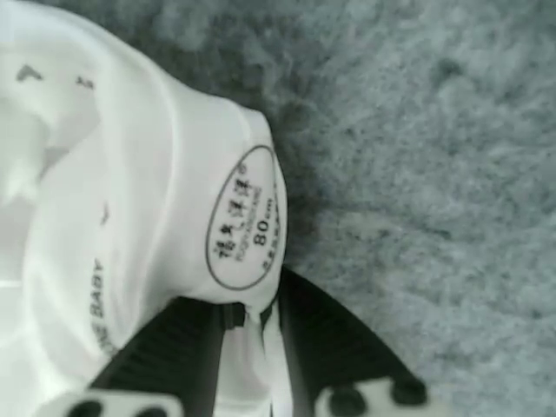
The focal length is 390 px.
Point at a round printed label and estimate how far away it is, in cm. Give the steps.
Pixel: (243, 218)
Opposite edges: (211, 215), (279, 219)
Apparent size = sqrt((279 - 211)^2 + (219 - 215)^2) = 68 px
True size ≈ 1.7 cm
Distance from the camera = focal length * true size / apparent size = 390 * 1.7 / 68 = 9.8 cm
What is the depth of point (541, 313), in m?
0.12
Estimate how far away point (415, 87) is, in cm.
8.8
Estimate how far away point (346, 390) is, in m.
0.07
